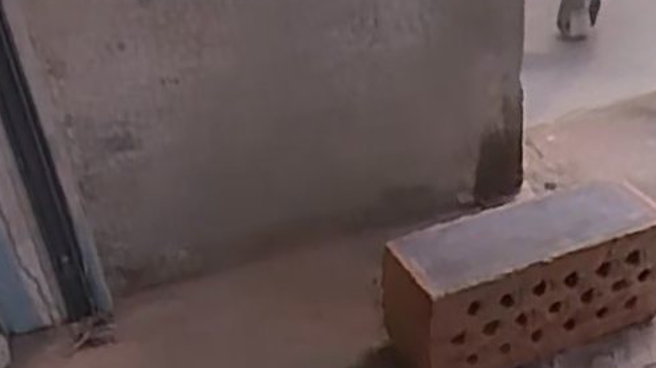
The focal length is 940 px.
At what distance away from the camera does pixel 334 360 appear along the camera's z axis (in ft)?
2.544

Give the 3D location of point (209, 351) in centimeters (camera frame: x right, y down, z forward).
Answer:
(-9.9, 14.1, 79.2)

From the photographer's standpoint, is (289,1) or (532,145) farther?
(532,145)

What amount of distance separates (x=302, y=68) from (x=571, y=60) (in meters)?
1.051

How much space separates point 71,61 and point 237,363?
0.274m

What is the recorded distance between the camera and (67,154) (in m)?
0.797

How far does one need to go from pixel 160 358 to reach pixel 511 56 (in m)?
0.411

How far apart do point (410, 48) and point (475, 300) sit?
0.290 metres

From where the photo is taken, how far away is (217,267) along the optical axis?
0.867 m

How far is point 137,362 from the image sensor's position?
79.4cm

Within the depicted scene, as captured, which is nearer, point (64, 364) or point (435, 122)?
point (64, 364)

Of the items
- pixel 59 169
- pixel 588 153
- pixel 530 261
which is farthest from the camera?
pixel 588 153

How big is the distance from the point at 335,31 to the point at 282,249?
20.5 centimetres

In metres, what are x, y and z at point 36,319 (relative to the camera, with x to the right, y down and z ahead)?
(-0.254, 0.119, 0.836)

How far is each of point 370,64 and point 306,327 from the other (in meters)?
0.237

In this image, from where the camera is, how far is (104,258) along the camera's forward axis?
84.8cm

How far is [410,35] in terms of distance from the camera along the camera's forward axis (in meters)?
0.875

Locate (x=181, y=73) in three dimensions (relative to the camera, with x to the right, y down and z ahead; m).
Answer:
(-0.121, -0.091, 0.798)

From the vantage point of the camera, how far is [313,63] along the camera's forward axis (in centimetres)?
82.1

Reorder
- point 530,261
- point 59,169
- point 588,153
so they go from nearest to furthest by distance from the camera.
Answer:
point 530,261 → point 59,169 → point 588,153

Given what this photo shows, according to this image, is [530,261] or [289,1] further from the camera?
[289,1]

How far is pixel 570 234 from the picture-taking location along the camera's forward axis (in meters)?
0.726

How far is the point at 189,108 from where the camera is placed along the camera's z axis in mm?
814
